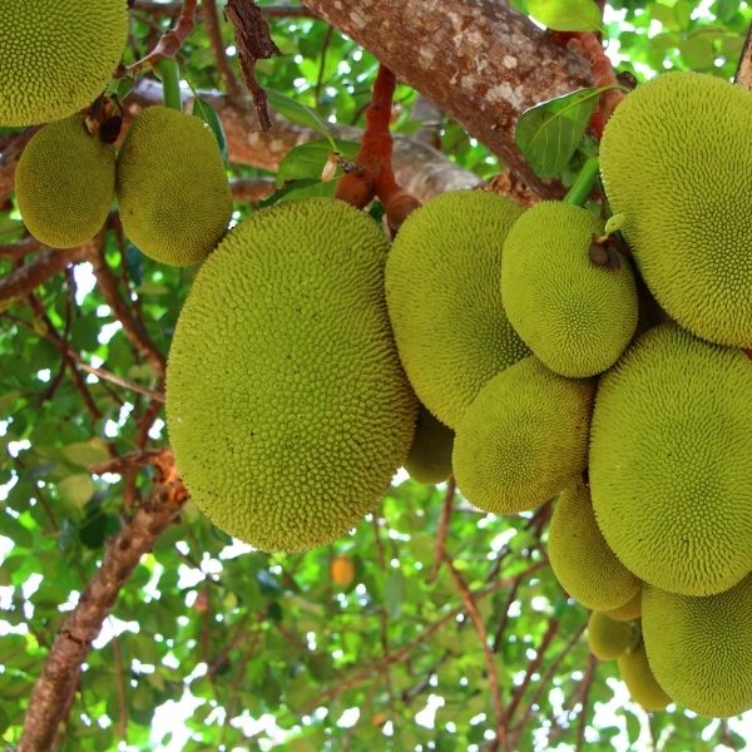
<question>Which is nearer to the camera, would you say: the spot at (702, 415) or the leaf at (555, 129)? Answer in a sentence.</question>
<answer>The spot at (702, 415) is in front.</answer>
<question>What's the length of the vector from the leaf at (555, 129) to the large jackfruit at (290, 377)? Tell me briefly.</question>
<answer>Around 0.43 meters.</answer>
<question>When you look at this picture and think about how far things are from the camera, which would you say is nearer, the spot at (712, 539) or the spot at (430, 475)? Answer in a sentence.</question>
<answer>Pretty sure it's the spot at (712, 539).</answer>
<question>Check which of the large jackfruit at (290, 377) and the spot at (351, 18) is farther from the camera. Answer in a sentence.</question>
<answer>The spot at (351, 18) is farther.</answer>
